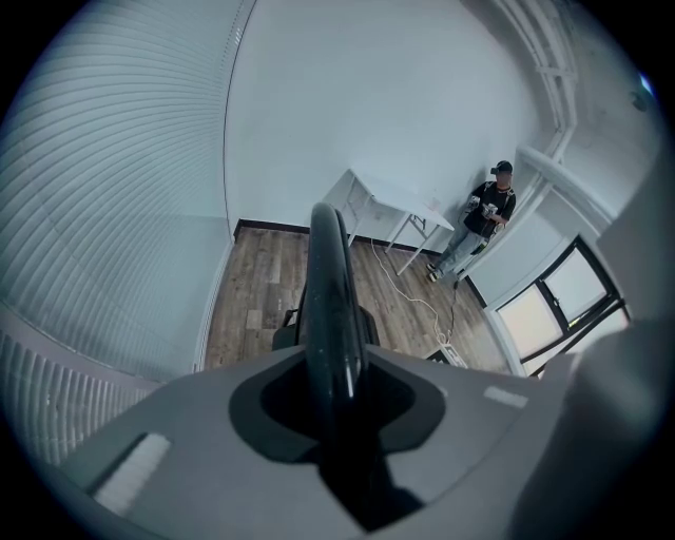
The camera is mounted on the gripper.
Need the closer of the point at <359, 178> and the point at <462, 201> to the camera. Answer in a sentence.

In the depth comparison of the point at <359, 178> and the point at <462, 201>, the closer one is the point at <359, 178>.

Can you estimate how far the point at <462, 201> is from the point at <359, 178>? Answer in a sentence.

Between the point at <359, 178> and the point at <462, 201>, the distance is 1.280m.

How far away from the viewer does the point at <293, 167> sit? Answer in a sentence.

The camera sees the point at <293, 167> at a depth of 1.044m.

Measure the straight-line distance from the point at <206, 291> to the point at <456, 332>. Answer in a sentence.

Between the point at <206, 291> and the point at <456, 332>, the distance is 2.118m.

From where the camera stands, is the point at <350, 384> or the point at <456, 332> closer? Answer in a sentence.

Comparing how far the point at <350, 384> and the point at <456, 332> are from the camera, the nearer is the point at <350, 384>.

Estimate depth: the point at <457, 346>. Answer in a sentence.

The camera is separated from the point at <457, 346> by 1.188m.

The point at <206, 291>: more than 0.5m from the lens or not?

Yes.

